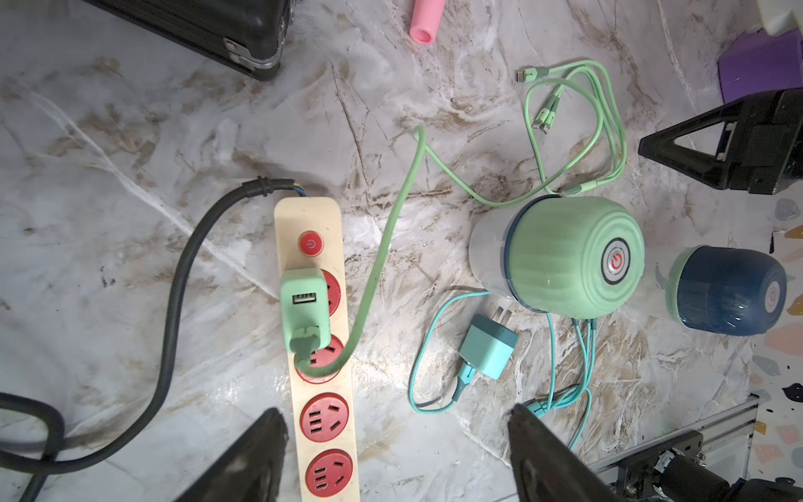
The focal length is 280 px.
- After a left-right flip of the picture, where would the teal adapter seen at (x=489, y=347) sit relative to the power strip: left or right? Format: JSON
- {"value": "left"}
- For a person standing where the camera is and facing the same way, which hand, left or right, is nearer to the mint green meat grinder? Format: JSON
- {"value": "right"}
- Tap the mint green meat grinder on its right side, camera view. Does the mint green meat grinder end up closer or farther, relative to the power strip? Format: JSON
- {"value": "closer"}
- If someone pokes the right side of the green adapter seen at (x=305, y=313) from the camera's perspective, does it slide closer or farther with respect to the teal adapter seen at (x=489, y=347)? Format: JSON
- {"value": "farther"}
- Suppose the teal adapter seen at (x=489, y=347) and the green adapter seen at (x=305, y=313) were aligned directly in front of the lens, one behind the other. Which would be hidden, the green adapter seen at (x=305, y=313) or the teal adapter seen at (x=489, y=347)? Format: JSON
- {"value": "the teal adapter"}
